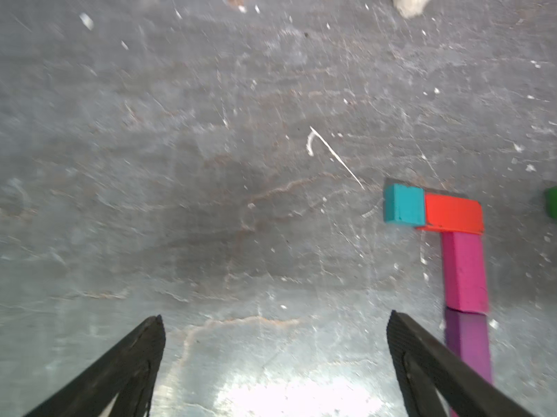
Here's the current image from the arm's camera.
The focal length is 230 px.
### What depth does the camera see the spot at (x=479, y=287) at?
It's roughly 0.202 metres from the lens.

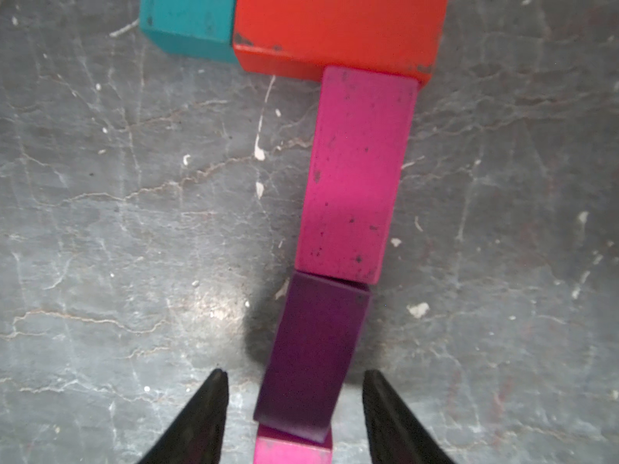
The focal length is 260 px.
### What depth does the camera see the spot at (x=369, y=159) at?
It's roughly 0.081 metres from the lens.

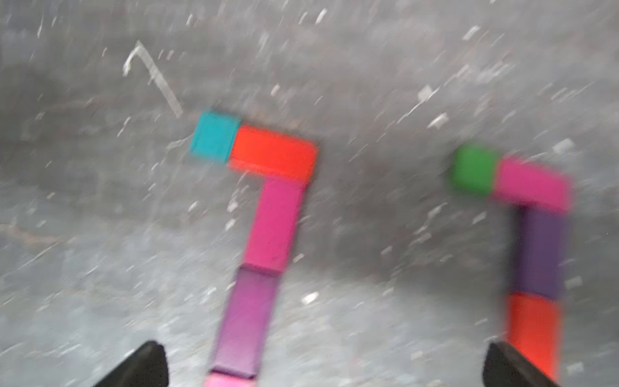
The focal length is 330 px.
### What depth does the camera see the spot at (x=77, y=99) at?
It's roughly 0.261 metres from the lens.

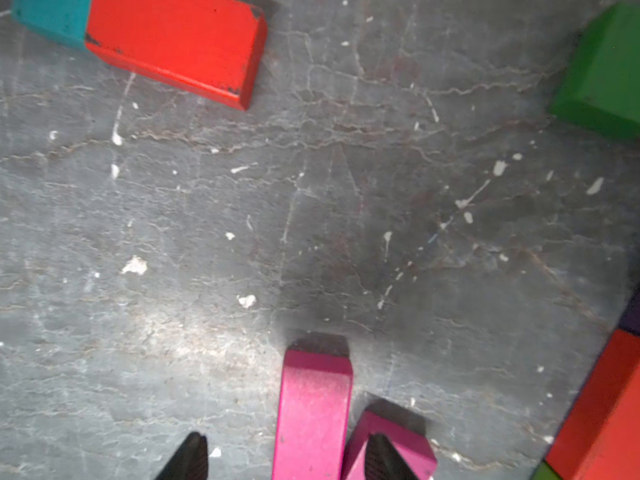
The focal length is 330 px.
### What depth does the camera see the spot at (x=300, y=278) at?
It's roughly 0.139 metres from the lens.

